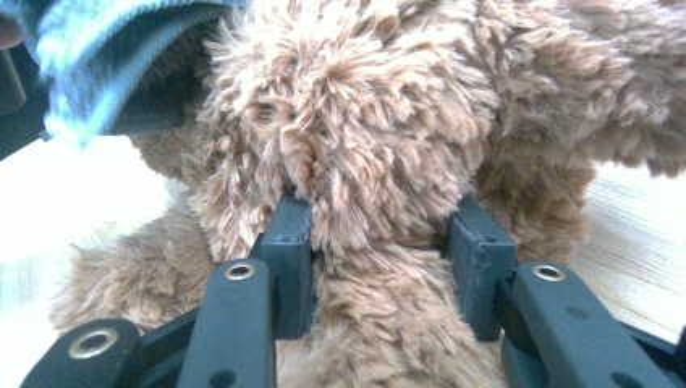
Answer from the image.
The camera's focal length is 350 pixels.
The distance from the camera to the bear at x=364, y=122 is 3.2 inches.
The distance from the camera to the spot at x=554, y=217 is 4.2 inches.
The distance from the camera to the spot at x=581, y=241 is 4.4 inches.
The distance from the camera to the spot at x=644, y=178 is 5.6 inches.
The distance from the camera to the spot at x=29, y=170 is 13.8 inches.
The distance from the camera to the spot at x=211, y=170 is 4.2 inches.
